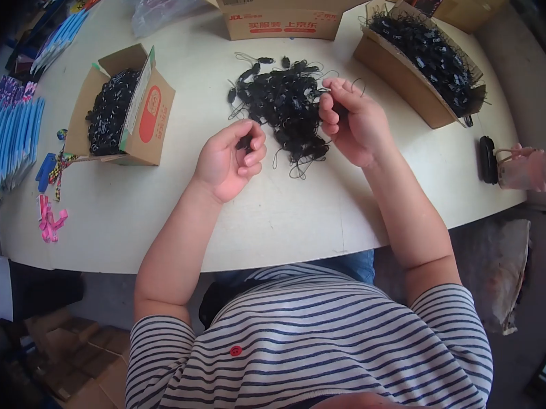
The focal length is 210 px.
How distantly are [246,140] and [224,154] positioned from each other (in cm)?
3.6

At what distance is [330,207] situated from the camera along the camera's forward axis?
31.1cm

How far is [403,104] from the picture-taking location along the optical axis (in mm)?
297

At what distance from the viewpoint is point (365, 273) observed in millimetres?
449

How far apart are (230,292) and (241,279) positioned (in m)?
0.044

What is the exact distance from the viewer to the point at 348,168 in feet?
1.009

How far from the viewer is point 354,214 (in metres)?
0.308

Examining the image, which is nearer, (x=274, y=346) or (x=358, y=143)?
(x=274, y=346)

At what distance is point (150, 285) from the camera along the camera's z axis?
0.804ft

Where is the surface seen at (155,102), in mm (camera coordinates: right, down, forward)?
(-184, -158, 261)

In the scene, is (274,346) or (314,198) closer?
(274,346)

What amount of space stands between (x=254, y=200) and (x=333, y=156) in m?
0.138

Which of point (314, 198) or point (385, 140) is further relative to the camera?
point (314, 198)

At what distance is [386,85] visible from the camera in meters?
0.295

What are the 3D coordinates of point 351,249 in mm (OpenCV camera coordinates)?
(121, 70, 306)

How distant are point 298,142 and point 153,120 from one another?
230 mm

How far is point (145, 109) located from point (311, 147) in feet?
0.839

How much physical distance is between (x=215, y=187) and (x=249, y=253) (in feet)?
0.395

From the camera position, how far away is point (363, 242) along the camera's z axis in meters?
0.306

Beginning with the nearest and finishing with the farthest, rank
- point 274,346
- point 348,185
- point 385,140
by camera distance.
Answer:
point 274,346
point 385,140
point 348,185

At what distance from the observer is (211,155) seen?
0.231 m

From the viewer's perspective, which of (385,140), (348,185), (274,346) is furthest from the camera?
(348,185)

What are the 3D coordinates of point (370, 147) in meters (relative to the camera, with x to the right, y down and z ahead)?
(0.109, -0.065, 0.214)
